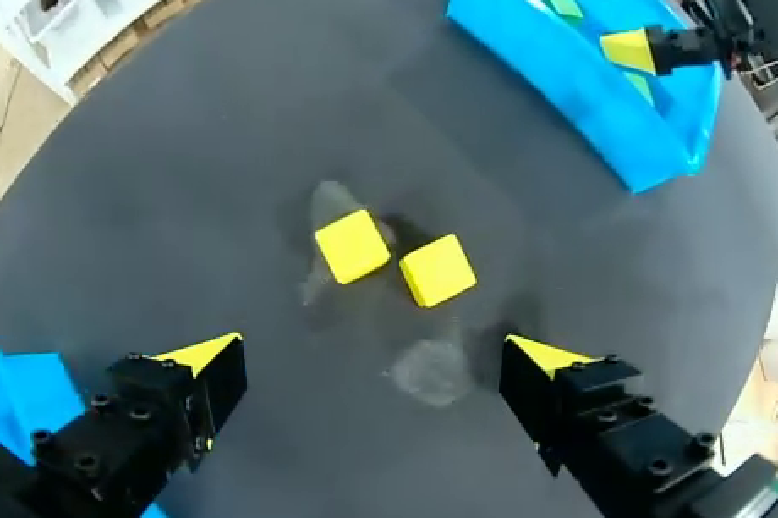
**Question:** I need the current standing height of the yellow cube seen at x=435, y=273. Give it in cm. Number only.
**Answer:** 3.0

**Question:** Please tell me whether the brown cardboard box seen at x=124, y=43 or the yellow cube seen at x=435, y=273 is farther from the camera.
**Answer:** brown cardboard box

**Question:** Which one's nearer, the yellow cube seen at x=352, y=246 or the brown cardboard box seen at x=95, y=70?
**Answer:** yellow cube

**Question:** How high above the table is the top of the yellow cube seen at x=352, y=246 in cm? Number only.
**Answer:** 3.1

